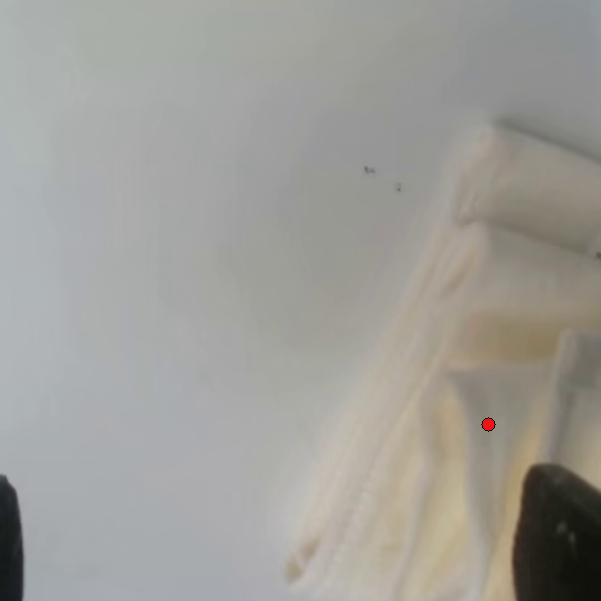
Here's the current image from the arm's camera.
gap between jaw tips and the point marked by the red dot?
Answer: 102 mm.
